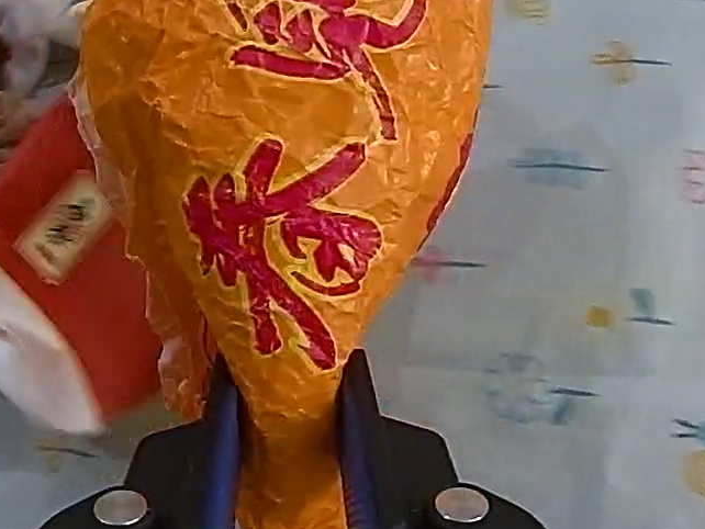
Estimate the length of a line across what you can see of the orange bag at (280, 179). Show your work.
Actual size ≈ 6.5 cm
Endpoints: (81, 116), (431, 227)
Size in the image = √((431 - 81)² + (227 - 116)²) = 367 px
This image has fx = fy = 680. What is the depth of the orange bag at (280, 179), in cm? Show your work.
Depth = focal length × actual size / size in the image = 680 × 6.5 / 367 = 12.0 cm
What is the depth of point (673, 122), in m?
0.164
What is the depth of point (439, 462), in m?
0.089
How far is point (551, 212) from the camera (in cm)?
16.5
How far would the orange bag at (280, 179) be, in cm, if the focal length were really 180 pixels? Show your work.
Depth = focal length × actual size / size in the image = 180 × 6.5 / 367 = 3.2 cm
